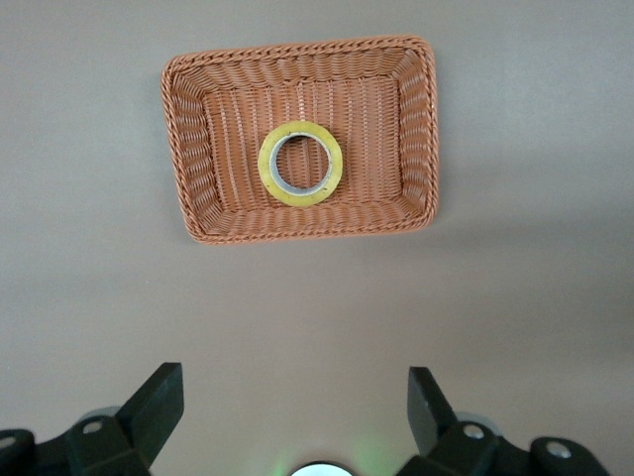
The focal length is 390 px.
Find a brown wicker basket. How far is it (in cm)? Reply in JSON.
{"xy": [364, 88], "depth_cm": 53.0}
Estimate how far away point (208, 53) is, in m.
0.47
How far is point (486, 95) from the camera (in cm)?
53.6
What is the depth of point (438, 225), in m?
0.58
